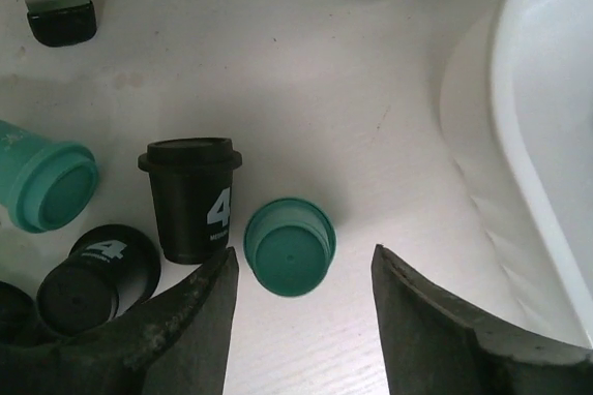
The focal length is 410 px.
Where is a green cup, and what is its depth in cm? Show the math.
Pixel: (43, 178)
Endpoints: (8, 212), (31, 134)
Apparent span = sqrt((31 - 8)^2 + (212 - 134)^2) = 81 px
Real span ≈ 2.7 cm
Depth = focal length * real span / apparent span = 410 * 2.7 / 81 = 13.7 cm
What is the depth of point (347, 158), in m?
0.161
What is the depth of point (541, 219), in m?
0.101
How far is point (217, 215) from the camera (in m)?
0.141
